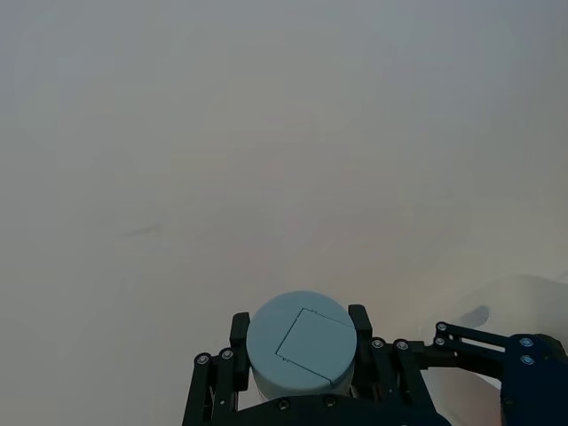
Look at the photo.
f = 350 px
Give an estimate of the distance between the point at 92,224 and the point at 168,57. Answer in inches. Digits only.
7.4
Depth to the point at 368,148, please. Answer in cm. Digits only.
45.7
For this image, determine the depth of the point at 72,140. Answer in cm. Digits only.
33.5
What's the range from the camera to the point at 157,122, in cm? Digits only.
36.1
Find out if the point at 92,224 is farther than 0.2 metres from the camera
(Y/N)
Y.
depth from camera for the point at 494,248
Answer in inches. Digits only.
22.3
